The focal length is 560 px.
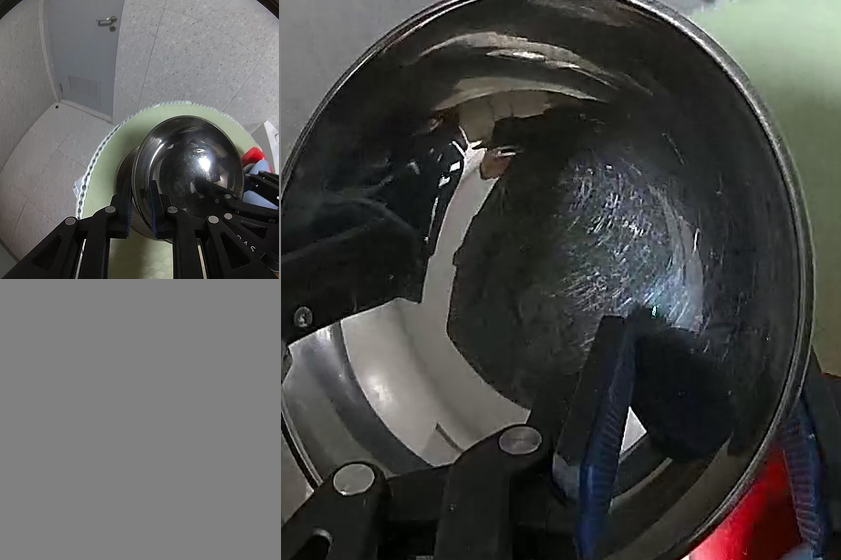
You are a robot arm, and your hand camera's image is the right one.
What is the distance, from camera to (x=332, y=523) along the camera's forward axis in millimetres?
71

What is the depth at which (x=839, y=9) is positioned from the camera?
0.742 ft

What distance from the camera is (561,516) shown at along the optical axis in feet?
0.253

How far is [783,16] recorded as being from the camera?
0.775 feet

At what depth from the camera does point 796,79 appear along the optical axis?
0.226m

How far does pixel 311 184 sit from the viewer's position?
0.457 ft

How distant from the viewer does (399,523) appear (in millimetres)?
78

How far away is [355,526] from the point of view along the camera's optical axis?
0.071 m

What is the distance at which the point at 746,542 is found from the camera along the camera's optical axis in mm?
114

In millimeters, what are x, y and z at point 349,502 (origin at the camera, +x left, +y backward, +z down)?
(32, -75, 33)

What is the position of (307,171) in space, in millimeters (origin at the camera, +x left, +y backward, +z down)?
(69, -138, -25)
